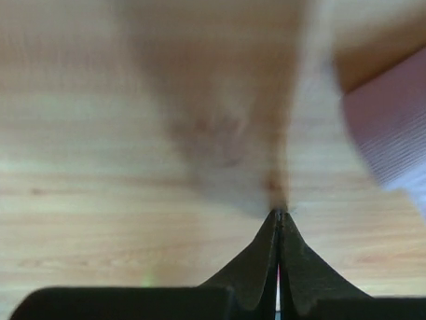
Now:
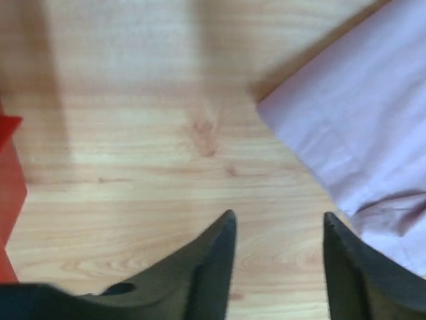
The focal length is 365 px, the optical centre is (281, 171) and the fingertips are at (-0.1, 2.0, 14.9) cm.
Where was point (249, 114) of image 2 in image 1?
[319, 109]
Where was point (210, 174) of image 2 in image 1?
[229, 188]
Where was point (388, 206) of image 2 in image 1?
out of view
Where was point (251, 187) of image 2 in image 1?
[298, 201]
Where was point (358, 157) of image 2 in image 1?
out of view
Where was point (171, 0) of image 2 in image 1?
out of view
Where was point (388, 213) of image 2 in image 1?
out of view
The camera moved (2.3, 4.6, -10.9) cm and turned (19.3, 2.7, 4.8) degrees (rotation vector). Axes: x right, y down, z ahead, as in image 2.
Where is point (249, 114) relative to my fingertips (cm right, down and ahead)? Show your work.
In image 1: (319, 109)
Lens distortion: small
With the camera's turn undone = (319, 109) rotated by (-19.3, -2.7, -4.8) degrees = (301, 231)
Disparity in y = 231 - 114 = 117 px
Pixels from centre = 231 - 171 = 60 px
Depth = (focal length * move down - pixels from centre * move ahead) / disparity = (365 * 4.6 - 60 * (-10.9)) / 117 = (1679 - (-654)) / 117 = 2333 / 117 = 19.9 cm
Right of the camera = (x - centre x) * depth / focal length = (249 - 281) * 19.9 / 365 = -1.7 cm
Down from the camera = (y - centre y) * depth / focal length = (114 - 171) * 19.9 / 365 = -3.1 cm
From the fingertips = (right, down, depth) - fingertips = (-1.7, -3.1, 19.9) - (-0.1, 2.0, 14.9) = (-1.6, -5.1, 5.0) cm
Between the fingers? no
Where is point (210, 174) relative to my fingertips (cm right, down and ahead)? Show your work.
In image 1: (229, 188)
Lens distortion: small
With the camera's turn undone = (229, 188) rotated by (-19.3, -2.7, -4.8) degrees = (214, 324)
Disparity in y = 324 - 174 = 150 px
Pixels from centre = 324 - 171 = 153 px
Depth = (focal length * move down - pixels from centre * move ahead) / disparity = (365 * 4.6 - 153 * (-10.9)) / 150 = (1679 - (-1667.7)) / 150 = 3346.7 / 150 = 22.3 cm
Right of the camera = (x - centre x) * depth / focal length = (210 - 281) * 22.3 / 365 = -4.3 cm
Down from the camera = (y - centre y) * depth / focal length = (174 - 171) * 22.3 / 365 = 0.2 cm
From the fingertips = (right, down, depth) - fingertips = (-4.3, 0.2, 22.3) - (-0.1, 2.0, 14.9) = (-4.2, -1.8, 7.4) cm
Between the fingers? no
